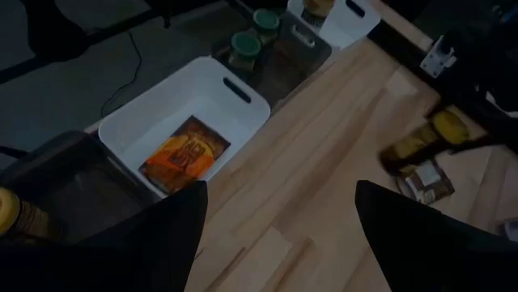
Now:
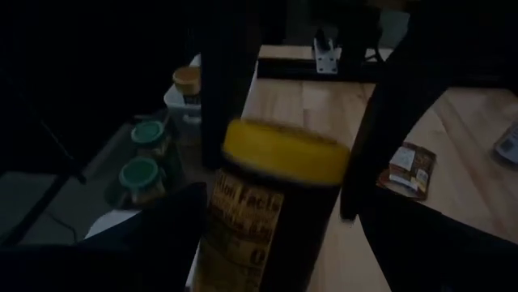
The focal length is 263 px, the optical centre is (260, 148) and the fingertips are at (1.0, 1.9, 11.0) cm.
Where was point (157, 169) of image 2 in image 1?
[258, 51]
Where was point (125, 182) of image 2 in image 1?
[235, 44]
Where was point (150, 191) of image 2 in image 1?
[244, 63]
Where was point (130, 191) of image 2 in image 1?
[232, 52]
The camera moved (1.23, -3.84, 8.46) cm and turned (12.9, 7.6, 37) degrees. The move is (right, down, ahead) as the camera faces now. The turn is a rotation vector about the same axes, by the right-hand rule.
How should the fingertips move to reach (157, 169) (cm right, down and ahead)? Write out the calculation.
Same point in image 1: (258, 51)
Lens distortion: small
Corrected for the turn = (258, 51) rotated by (-12.9, -7.6, -37) degrees = (188, 140)
Disparity in x = 188 − 157 = 31 px
Pixels from centre = 188 − 260 = -72 px
Depth = (focal length × move right − pixels from centre × move ahead) / disparity = (263 × 1.23 − (-72) × 8.46) / 31 = (323.49 − (-609.12)) / 31 = 932.61 / 31 = 30.1 cm
Right of the camera = (x − centre x) × depth / focal length = (157 − 260) × 30.1 / 263 = -11.8 cm
Down from the camera = (y − centre y) × depth / focal length = (169 − 148) × 30.1 / 263 = 2.4 cm
Offset = (right, down, depth) − fingertips = (-11.8, 2.4, 30.1) − (1.0, 1.9, 11.0) = (-12.8, 0.5, 19.1) cm
Would closing now pinch that exact spot? no
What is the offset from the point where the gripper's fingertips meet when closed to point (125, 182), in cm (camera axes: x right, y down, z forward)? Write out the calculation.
Same point in image 1: (235, 44)
Lens distortion: small
Corrected for the turn = (235, 44) rotated by (-12.9, -7.6, -37) degrees = (164, 147)
Disparity in x = 164 − 125 = 39 px
Pixels from centre = 164 − 260 = -96 px
Depth = (focal length × move right − pixels from centre × move ahead) / disparity = (263 × 1.23 − (-96) × 8.46) / 39 = (323.49 − (-812.16)) / 39 = 1135.65 / 39 = 29.1 cm
Right of the camera = (x − centre x) × depth / focal length = (125 − 260) × 29.1 / 263 = -14.9 cm
Down from the camera = (y − centre y) × depth / focal length = (182 − 148) × 29.1 / 263 = 3.8 cm
Offset = (right, down, depth) − fingertips = (-14.9, 3.8, 29.1) − (1.0, 1.9, 11.0) = (-15.9, 1.9, 18.1) cm
Would closing now pinch that exact spot? no
